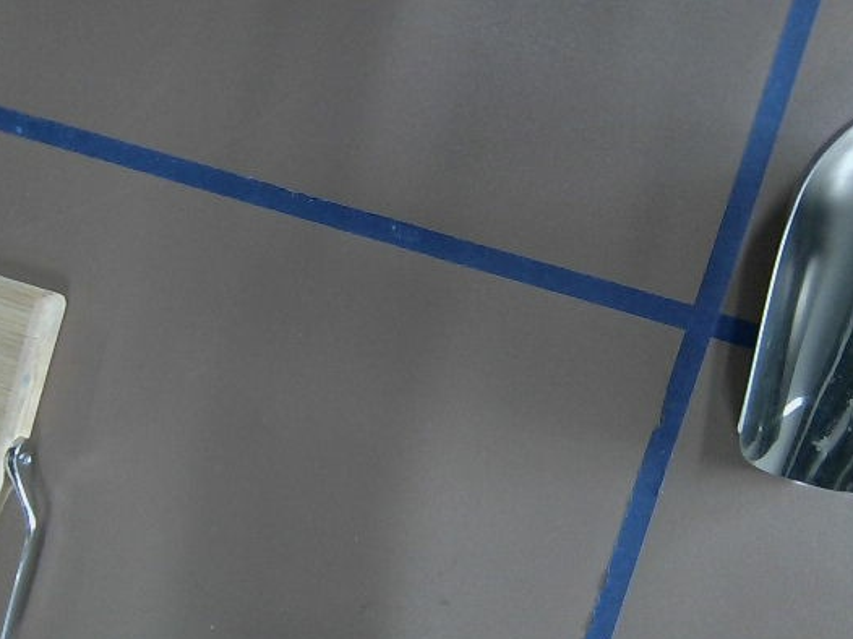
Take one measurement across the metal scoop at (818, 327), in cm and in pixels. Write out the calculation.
Physical span: about 12.2 cm
Edge pixels: (818, 156), (818, 485)
Span in the image = 485 - 156 = 329 px
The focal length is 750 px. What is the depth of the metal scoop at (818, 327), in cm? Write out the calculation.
Distance = focal length * physical span / span in the image = 750 * 12.2 / 329 = 27.8 cm
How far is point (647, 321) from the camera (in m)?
0.30
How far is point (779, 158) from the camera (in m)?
0.29
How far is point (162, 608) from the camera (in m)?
0.32
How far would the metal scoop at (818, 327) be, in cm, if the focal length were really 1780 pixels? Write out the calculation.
Distance = focal length * physical span / span in the image = 1780 * 12.2 / 329 = 66.0 cm
